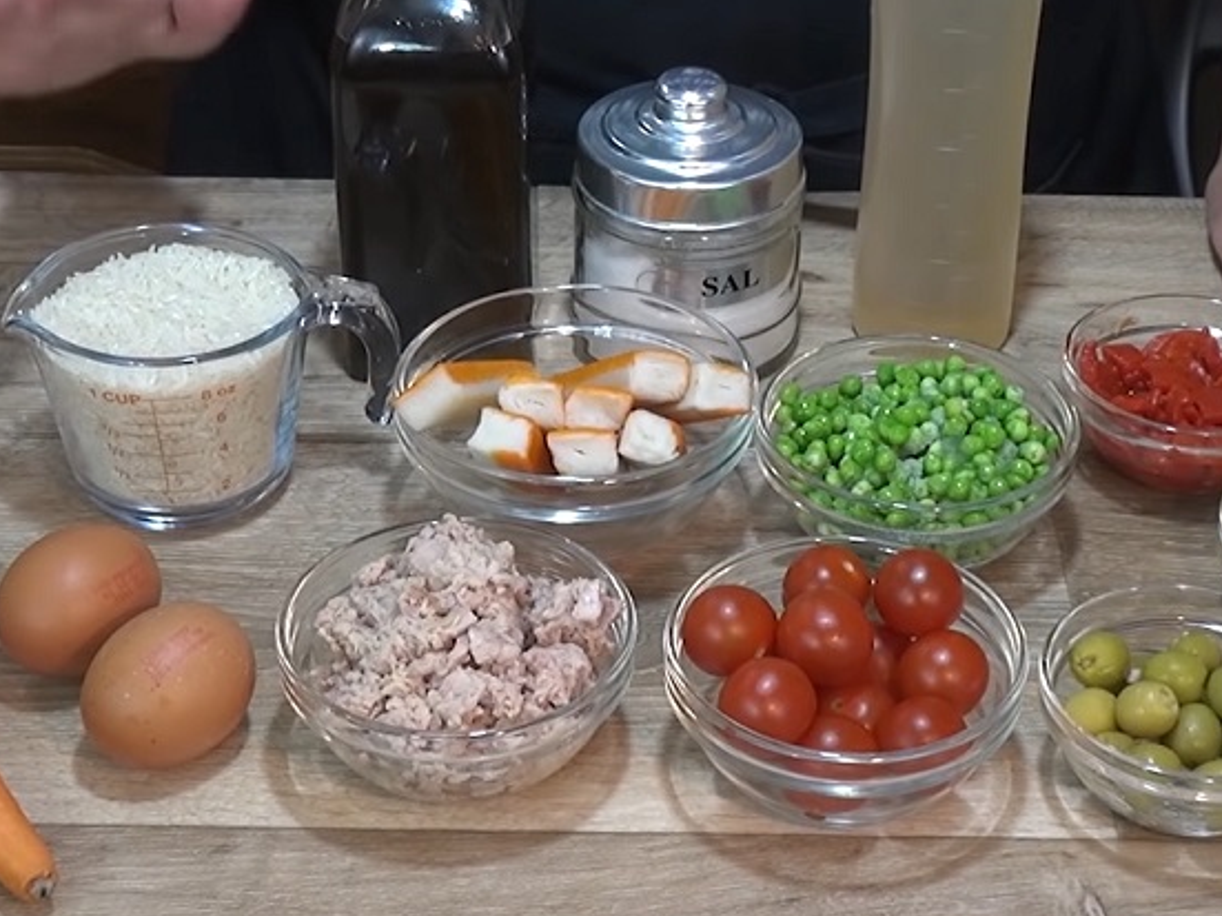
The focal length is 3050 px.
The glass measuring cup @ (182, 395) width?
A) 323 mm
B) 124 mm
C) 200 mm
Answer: B
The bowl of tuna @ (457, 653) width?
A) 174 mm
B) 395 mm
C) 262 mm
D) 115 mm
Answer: D
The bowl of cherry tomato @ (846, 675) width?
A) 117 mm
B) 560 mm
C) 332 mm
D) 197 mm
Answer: A
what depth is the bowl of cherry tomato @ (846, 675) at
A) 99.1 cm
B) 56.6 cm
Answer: A
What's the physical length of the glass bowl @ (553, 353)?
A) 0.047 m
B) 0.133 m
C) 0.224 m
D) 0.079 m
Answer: B
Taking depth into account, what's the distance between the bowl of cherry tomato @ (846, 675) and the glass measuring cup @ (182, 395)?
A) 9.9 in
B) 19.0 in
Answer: A
